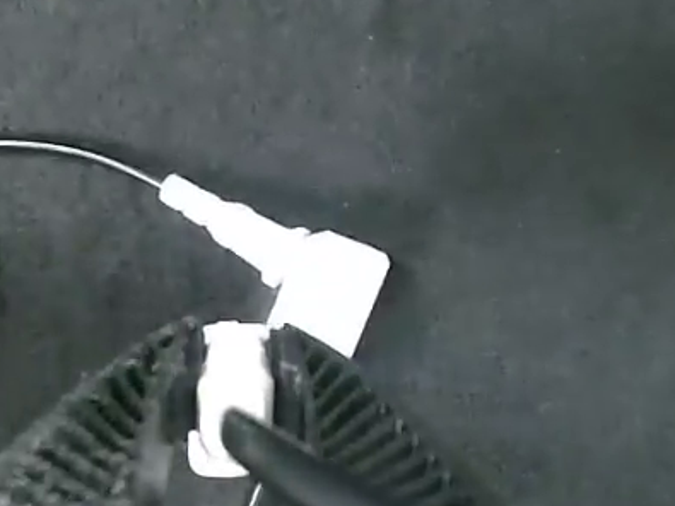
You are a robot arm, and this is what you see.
What is the depth value of point 289,28?
Answer: 19.5 cm.
From where this photo was taken, how far away is point 542,464?
Answer: 20.8 cm.
What's the straight distance from point 542,464 over to point 629,383?
Answer: 3.0 cm.
What is the depth value of point 629,383?
Answer: 20.4 cm.
Find the depth of point 405,265.
Answer: 20.2 cm.
Tell me the distance from the viewpoint to point 161,115.
Answer: 20.0 cm.
